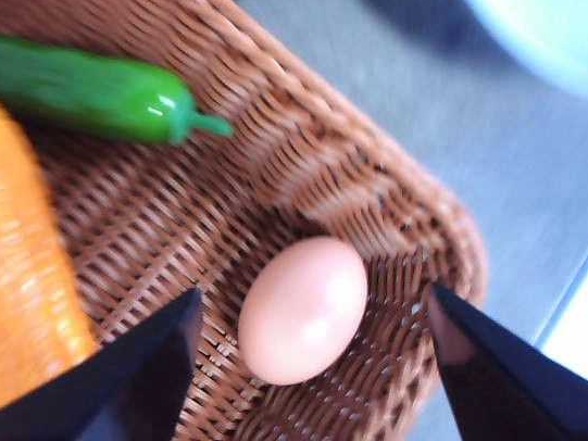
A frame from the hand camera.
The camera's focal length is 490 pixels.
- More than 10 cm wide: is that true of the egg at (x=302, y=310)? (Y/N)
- N
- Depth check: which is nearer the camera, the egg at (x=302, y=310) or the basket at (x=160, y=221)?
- The egg
